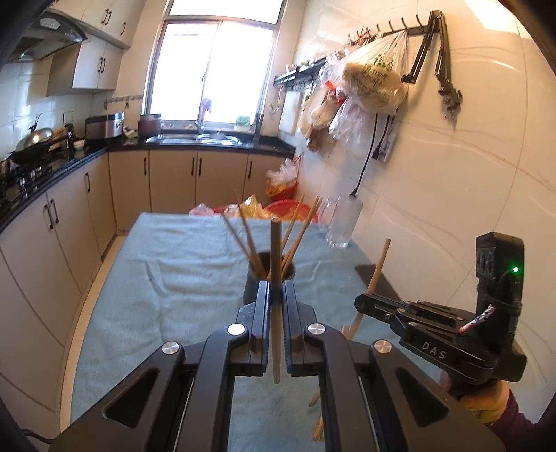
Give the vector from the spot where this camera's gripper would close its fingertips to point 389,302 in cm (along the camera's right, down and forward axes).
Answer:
(10.6, 3.1, 4.3)

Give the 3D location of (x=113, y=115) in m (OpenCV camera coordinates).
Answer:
(-1.179, -0.841, 1.039)

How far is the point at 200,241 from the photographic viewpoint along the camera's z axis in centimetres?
53.6

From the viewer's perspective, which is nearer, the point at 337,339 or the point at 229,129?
the point at 337,339

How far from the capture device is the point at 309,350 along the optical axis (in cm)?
7.2

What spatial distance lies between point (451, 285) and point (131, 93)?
247.9cm

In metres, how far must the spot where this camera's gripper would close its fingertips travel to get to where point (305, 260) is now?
0.44

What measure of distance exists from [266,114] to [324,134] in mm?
975

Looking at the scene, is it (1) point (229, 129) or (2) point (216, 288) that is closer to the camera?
(2) point (216, 288)

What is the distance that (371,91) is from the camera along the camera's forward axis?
20.94 inches

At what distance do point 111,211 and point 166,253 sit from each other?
1397 millimetres

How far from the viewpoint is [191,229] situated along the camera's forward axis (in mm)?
574

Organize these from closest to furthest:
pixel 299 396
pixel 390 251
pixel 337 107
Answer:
pixel 299 396 < pixel 390 251 < pixel 337 107

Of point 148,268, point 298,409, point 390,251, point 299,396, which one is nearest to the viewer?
point 298,409

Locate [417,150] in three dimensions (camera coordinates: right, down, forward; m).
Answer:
(0.452, -0.261, 0.541)

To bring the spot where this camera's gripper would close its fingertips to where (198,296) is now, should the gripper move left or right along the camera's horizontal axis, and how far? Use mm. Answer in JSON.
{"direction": "left", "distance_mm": 153}

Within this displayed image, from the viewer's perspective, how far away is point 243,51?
1484 mm

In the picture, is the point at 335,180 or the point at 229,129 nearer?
the point at 335,180

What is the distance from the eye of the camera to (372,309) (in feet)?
0.57

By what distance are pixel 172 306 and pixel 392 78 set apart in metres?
0.86

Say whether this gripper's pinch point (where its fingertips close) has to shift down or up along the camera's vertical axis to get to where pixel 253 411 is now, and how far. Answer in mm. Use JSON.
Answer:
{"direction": "down", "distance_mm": 217}

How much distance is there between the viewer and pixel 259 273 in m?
0.34

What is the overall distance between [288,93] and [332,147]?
36.48 inches

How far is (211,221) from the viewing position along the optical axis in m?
0.64

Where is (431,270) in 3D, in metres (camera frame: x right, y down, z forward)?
(0.457, 0.114, 0.499)

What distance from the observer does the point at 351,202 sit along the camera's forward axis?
59.5 cm

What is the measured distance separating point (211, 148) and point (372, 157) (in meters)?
1.09
